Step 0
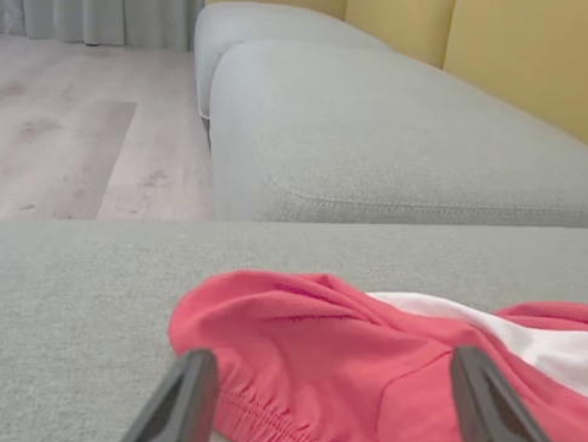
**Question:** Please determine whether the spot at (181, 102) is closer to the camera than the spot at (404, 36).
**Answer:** Nope

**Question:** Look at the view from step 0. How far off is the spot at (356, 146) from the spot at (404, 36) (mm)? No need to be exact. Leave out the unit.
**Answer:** 1382

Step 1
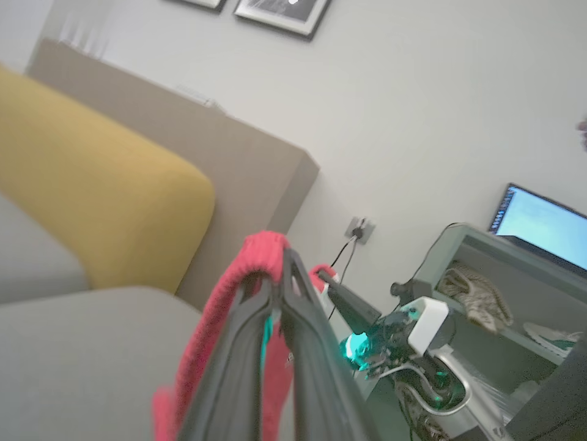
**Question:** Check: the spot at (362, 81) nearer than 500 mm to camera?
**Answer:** Nope

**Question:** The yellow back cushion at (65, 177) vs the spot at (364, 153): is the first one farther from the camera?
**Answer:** Nope

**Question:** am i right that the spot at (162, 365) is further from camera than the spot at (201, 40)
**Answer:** Nope

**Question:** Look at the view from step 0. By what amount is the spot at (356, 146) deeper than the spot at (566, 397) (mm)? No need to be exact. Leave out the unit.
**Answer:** 516

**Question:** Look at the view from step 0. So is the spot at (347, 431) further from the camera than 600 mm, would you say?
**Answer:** Nope

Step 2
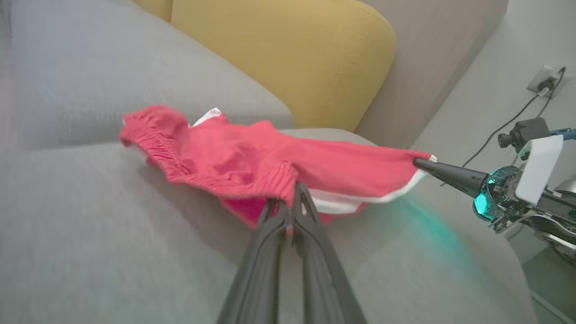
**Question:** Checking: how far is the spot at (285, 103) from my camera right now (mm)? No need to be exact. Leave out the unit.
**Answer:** 716

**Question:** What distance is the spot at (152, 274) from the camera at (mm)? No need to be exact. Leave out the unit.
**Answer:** 132

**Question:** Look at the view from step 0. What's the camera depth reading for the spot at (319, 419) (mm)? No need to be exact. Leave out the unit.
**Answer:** 225

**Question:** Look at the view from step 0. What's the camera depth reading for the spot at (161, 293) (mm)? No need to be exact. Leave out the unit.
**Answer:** 329

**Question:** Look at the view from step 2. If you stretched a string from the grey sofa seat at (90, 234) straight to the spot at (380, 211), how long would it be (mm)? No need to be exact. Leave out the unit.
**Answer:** 307

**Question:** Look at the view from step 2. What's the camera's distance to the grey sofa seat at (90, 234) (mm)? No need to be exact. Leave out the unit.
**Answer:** 140

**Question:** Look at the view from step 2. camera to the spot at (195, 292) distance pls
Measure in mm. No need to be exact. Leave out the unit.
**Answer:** 133

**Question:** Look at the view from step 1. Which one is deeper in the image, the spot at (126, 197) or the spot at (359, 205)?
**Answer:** spot at (359, 205)

